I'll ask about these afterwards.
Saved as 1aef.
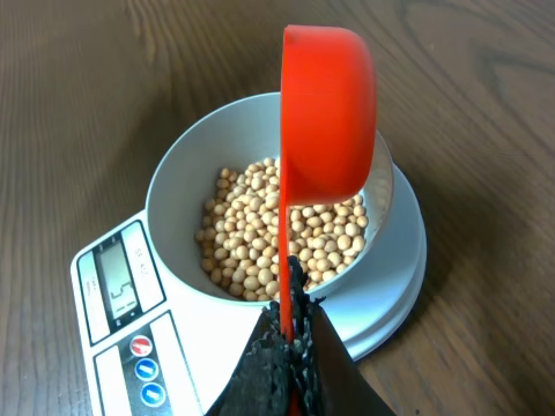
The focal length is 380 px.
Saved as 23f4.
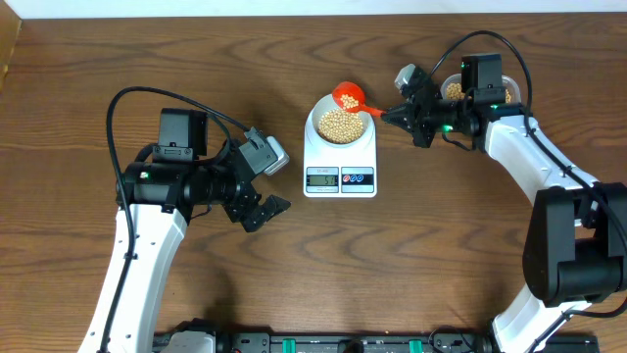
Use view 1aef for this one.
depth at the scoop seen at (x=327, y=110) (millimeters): 104
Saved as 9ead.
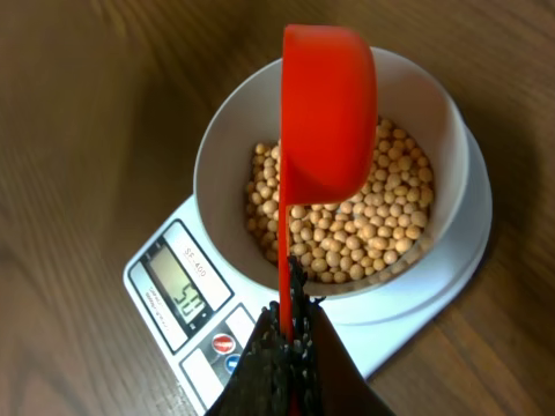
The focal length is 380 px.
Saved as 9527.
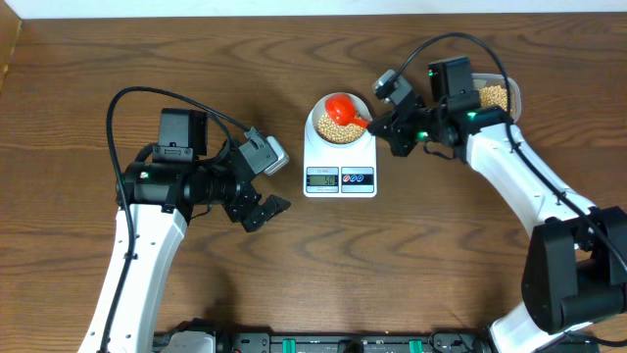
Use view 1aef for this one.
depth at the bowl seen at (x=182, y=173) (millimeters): 207
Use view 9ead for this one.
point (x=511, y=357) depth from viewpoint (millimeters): 188
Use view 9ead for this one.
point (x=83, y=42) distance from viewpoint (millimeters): 379
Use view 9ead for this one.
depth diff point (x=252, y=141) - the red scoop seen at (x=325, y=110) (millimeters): 90
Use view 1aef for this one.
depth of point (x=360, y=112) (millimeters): 106
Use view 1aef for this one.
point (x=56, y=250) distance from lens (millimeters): 292
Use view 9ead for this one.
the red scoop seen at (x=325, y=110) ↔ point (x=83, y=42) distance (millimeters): 365
